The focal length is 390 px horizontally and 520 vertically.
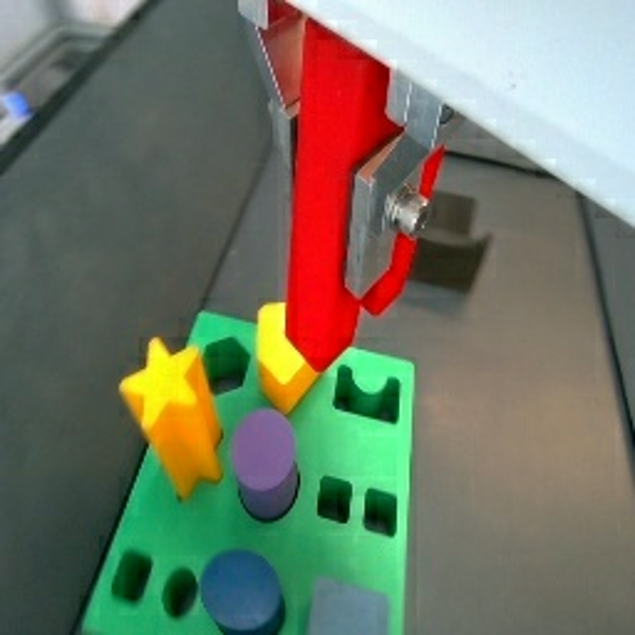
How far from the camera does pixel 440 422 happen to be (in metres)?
0.417

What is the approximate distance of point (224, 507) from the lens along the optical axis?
0.323 m

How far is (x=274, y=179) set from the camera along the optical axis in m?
0.606

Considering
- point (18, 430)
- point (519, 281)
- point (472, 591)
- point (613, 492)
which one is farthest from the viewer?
point (519, 281)

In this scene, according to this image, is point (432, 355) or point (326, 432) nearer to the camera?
point (326, 432)

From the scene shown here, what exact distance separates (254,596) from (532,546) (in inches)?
10.56

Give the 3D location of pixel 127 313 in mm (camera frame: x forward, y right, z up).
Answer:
(407, -192, 5)

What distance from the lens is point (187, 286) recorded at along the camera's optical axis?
47.0cm

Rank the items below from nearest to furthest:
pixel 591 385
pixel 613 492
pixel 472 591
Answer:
1. pixel 472 591
2. pixel 613 492
3. pixel 591 385

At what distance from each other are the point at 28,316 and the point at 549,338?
1.826ft

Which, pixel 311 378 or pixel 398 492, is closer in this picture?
pixel 398 492

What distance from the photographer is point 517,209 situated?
0.583 m

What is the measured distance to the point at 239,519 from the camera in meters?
0.319

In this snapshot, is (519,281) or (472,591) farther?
(519,281)

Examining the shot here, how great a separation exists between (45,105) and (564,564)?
2.005 feet

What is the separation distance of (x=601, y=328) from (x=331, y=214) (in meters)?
0.503

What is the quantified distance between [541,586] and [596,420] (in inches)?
6.40

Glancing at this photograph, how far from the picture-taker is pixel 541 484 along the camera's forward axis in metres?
0.387

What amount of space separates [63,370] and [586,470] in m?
0.516

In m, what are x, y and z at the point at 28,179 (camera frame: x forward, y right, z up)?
(0.356, -0.261, 0.098)

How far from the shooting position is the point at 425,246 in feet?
1.554

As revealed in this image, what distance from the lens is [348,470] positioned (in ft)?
1.115

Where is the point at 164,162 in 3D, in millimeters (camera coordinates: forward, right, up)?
(476, -179, 146)
